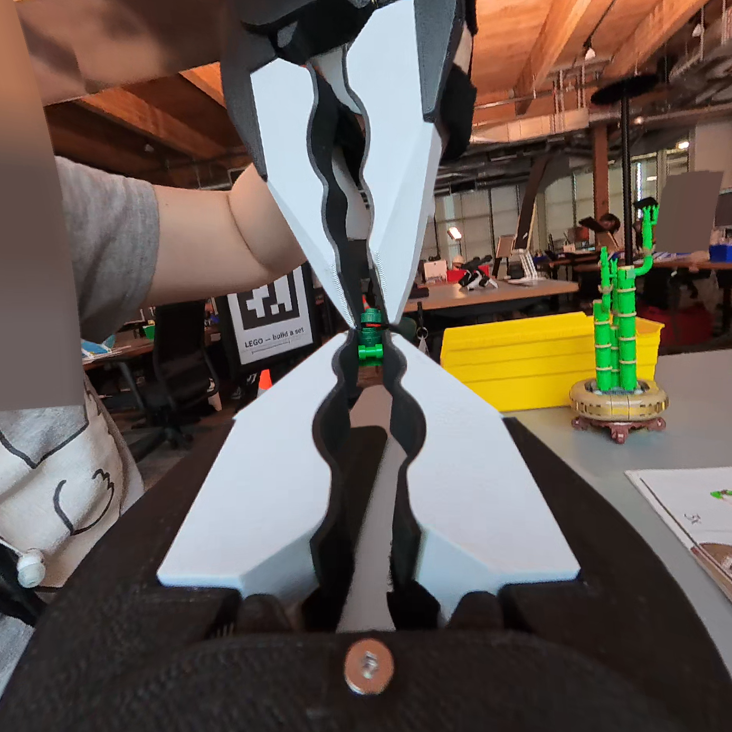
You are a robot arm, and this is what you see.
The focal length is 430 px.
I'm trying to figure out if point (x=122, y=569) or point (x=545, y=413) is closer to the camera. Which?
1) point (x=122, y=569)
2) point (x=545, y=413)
1)
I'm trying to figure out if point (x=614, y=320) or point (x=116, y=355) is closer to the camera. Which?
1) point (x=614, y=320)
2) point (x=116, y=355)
1)
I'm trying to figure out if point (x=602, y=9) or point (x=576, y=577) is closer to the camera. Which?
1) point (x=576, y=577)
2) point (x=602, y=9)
1)
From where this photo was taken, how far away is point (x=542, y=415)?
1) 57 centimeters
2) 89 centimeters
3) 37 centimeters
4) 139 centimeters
1)
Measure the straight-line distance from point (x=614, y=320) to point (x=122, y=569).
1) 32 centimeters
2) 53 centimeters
2)
